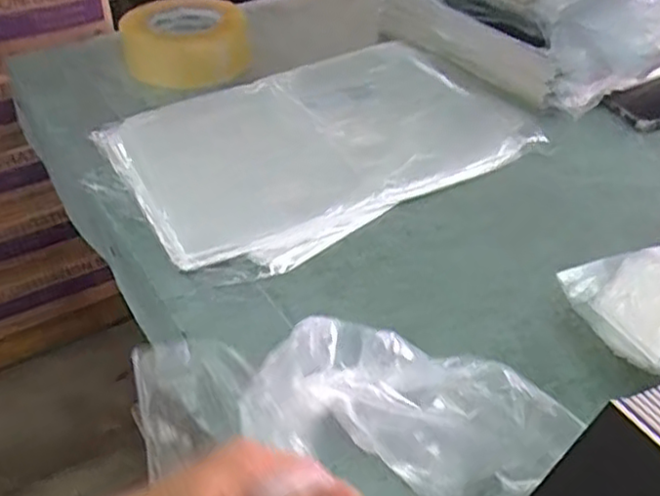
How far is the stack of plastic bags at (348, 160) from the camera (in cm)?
65.8
